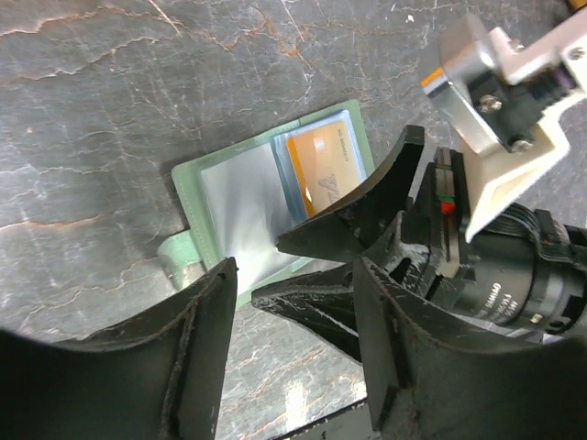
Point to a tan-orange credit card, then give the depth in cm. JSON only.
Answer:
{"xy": [323, 165], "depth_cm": 26.6}

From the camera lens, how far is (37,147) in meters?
0.177

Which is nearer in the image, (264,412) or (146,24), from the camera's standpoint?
(146,24)

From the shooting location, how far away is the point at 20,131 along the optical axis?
0.172 meters

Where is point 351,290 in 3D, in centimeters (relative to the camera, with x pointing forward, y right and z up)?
(16.8, 2.5, -3.2)

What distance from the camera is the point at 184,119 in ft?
0.706

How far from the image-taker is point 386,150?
1.039 ft

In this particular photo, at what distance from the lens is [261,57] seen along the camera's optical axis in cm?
23.9

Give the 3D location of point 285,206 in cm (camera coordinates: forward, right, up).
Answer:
(26.3, -1.0, 1.1)

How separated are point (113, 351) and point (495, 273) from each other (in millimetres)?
161

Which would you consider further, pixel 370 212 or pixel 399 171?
pixel 370 212

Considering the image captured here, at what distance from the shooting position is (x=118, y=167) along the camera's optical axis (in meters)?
0.198

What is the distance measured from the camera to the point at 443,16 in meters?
0.339

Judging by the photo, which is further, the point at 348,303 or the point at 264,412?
the point at 264,412

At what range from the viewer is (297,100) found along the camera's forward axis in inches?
10.17

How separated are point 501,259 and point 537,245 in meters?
0.019

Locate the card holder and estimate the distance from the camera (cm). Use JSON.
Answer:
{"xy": [241, 196], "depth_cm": 24.3}

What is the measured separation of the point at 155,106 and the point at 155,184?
4.5cm

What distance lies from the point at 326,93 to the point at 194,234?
0.472 feet
